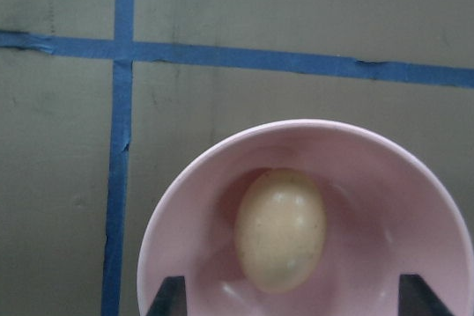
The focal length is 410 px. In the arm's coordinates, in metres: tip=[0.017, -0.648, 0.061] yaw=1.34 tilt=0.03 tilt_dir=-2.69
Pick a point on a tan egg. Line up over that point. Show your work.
Tan egg: at (280, 224)
Going straight down, the gripper lands at: (287, 269)
Error right in the image ≈ -0.003 m
Error up in the image ≈ 0.021 m
Image right, in the arm's axes = (cos(yaw), sin(yaw)) = (cos(1.34), sin(1.34)) = (0.229, 0.973)
Image up, in the arm's axes = (-sin(yaw), cos(yaw)) = (-0.973, 0.229)
Move = error right × image right + error up × image up = -0.003 × (0.229, 0.973) + 0.021 × (-0.973, 0.229) = (-0.021, 0.002) m
Goal = tip + move = (0.017, -0.648) + (-0.021, 0.002) = (-0.004, -0.646) m
Length of the move = √((-0.021)² + 0.002²) = 0.021 m
Already lined up (within 0.02 m)? 0.021 ≥ 0.02, so no
